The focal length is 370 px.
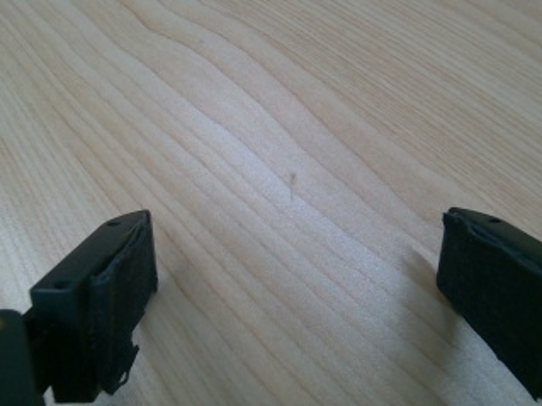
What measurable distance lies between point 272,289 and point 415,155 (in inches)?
2.66

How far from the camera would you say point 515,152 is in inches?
5.06

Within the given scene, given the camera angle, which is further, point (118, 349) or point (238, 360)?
point (238, 360)

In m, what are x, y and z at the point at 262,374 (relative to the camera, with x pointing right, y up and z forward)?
(-0.002, -0.043, 0.093)

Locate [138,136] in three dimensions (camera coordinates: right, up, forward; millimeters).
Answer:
(-46, 23, 128)

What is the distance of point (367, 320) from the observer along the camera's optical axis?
100 millimetres

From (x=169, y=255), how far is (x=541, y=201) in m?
0.118

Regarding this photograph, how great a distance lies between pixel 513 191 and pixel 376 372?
2.97 inches

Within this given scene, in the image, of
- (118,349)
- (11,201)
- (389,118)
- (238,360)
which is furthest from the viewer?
(389,118)

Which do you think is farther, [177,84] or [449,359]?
[177,84]

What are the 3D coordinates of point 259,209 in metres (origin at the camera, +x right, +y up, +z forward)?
(-0.004, -0.002, 0.115)

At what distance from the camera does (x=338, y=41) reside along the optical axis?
154mm

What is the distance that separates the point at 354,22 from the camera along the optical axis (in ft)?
0.526

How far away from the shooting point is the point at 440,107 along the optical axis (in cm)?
13.8

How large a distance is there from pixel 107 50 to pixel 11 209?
0.247ft

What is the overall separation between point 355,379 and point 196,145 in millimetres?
86

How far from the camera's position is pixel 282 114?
0.134 metres

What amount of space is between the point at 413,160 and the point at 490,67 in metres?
0.061

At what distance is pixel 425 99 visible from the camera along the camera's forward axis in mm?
139

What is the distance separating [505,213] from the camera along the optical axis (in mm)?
117

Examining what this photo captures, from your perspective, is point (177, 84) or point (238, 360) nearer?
point (238, 360)

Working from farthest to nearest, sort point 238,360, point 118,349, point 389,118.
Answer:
point 389,118, point 238,360, point 118,349

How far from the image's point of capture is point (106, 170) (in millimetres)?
121
